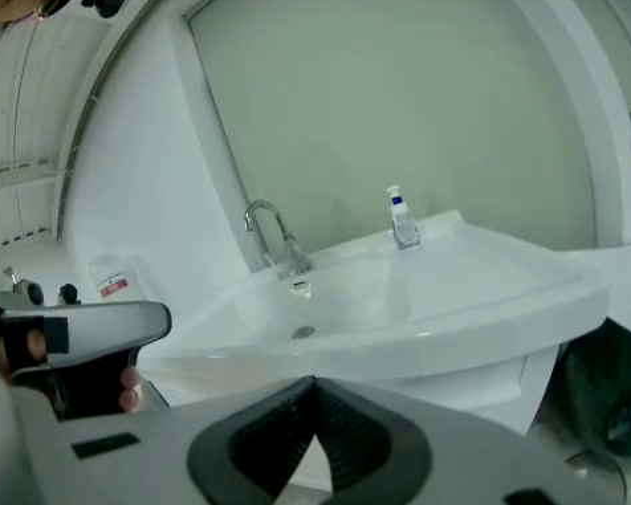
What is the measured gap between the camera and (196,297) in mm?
944

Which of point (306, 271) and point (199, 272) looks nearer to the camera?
point (306, 271)

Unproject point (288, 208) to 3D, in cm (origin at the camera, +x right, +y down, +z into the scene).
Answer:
(-11.3, -18.4, 83.7)

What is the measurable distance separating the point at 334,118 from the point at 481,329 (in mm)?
808

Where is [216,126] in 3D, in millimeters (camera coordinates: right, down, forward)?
(-454, -597, 829)

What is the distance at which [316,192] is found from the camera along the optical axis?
2.574 feet

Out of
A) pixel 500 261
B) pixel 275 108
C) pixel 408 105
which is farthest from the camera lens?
pixel 275 108

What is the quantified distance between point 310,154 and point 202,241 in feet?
1.922

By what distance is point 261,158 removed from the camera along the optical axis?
0.827 metres

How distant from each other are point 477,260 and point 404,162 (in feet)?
1.736

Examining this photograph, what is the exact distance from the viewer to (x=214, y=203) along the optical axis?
760 millimetres

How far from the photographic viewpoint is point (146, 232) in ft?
3.186

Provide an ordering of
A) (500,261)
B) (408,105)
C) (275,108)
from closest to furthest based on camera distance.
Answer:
1. (500,261)
2. (408,105)
3. (275,108)

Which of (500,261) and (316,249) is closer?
(500,261)

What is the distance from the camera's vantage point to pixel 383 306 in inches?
18.68

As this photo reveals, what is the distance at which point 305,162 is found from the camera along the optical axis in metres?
0.771

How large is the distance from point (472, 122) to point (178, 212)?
4.060ft

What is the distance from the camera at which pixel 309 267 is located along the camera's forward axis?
63.4 cm

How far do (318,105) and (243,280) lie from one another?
2.463 feet

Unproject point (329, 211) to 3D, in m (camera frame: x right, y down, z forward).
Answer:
(0.053, -0.161, 0.783)

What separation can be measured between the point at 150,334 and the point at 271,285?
567mm

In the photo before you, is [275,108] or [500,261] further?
[275,108]

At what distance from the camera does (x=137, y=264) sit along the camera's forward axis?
110.1 centimetres
